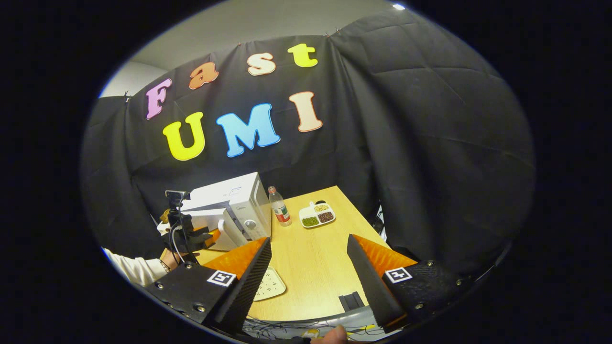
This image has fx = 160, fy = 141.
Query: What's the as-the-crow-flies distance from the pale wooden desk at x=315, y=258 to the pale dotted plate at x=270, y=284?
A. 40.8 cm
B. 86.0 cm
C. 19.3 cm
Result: C
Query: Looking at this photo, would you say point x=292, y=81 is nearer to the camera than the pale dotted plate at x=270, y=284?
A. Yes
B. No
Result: B
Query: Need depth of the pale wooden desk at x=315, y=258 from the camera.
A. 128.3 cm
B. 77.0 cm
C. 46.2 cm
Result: C
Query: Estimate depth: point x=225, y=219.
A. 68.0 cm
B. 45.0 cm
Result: B
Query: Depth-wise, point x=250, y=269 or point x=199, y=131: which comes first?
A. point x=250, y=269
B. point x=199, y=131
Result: A
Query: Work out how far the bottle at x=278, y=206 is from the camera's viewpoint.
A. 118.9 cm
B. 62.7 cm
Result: B
